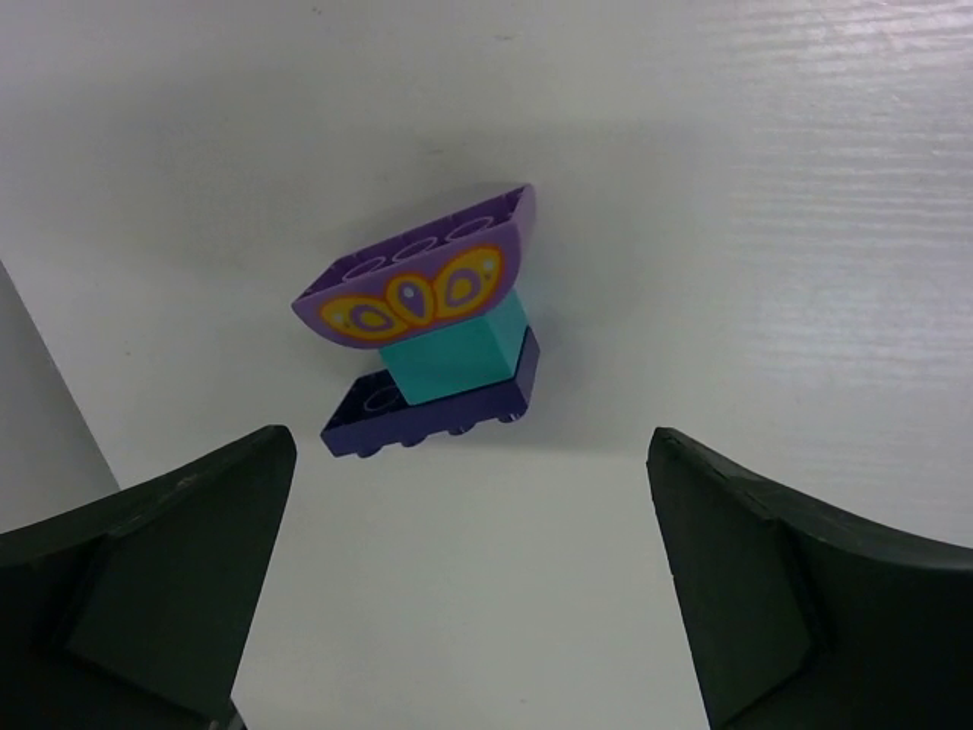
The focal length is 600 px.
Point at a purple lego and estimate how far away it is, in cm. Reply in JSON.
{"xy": [434, 277], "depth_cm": 14.2}
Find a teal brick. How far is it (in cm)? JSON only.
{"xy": [475, 353], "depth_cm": 15.1}
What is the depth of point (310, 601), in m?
0.28
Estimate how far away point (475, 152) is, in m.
0.16
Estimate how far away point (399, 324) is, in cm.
15.0
